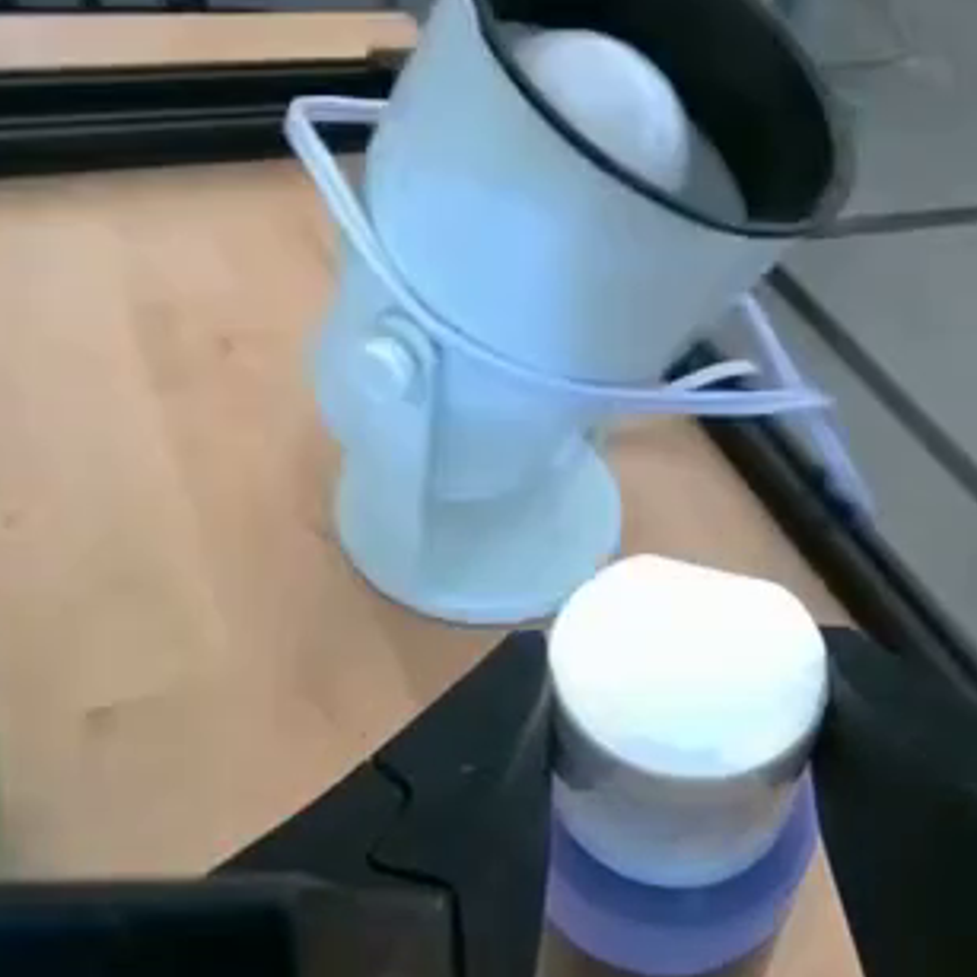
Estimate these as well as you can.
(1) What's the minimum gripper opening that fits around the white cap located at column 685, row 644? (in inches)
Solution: 0.9 inches.
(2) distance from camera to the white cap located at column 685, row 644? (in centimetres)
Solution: 9.9 centimetres.
